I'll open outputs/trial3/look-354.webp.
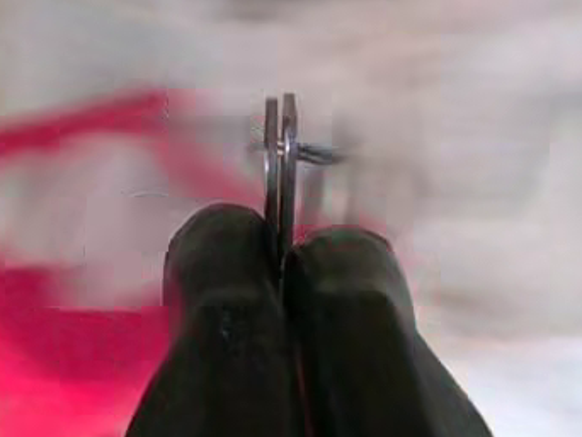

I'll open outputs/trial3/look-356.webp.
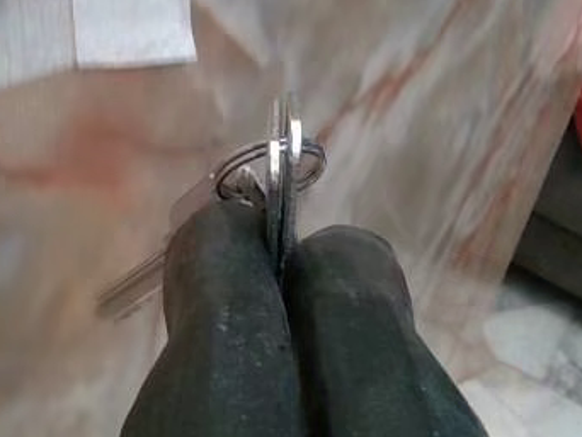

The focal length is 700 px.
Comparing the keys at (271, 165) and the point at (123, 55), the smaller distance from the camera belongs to the keys at (271, 165).
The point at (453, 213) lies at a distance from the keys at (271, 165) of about 16 inches.
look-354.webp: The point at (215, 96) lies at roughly 32 inches from the camera.
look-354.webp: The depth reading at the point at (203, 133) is 32 inches.
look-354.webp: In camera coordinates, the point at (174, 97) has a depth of 32 inches.
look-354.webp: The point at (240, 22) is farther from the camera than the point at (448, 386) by 28 inches.
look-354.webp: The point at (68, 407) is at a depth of 14 inches.
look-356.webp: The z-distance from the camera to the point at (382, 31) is 10 inches.
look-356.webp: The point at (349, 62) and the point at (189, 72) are 3 inches apart.
